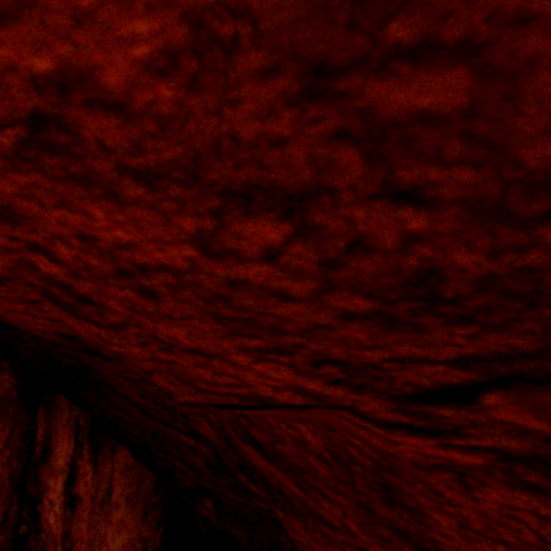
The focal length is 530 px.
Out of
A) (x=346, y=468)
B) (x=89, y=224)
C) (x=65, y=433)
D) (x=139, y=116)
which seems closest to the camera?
(x=139, y=116)

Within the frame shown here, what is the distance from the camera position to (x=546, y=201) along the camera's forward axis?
4.11ft

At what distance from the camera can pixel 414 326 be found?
1652 mm

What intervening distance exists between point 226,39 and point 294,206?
457mm

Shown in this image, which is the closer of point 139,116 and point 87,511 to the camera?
point 139,116

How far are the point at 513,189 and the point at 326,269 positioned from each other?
1.59 feet

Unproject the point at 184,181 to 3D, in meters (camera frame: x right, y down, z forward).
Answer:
(-0.23, -0.24, 1.29)

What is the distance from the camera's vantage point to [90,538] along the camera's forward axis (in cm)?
657

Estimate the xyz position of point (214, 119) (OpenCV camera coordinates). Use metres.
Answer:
(-0.14, -0.36, 1.17)

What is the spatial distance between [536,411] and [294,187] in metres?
1.30

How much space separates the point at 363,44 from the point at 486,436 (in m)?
1.74

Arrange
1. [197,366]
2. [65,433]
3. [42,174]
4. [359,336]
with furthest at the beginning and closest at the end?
[65,433]
[197,366]
[359,336]
[42,174]

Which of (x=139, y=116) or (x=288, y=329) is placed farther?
(x=288, y=329)

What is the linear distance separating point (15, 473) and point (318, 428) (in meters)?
4.72

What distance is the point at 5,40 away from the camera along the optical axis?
41.4 inches

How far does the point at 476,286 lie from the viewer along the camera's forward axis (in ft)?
4.77

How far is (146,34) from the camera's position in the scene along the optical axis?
103 cm

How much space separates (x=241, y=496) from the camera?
6215 millimetres

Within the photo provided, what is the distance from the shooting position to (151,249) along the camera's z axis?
151cm

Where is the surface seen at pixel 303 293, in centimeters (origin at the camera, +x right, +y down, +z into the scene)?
(7, 4, 155)

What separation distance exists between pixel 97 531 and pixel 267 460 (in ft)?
13.1

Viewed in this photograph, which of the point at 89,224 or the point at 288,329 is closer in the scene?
the point at 89,224

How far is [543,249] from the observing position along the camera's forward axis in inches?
52.5
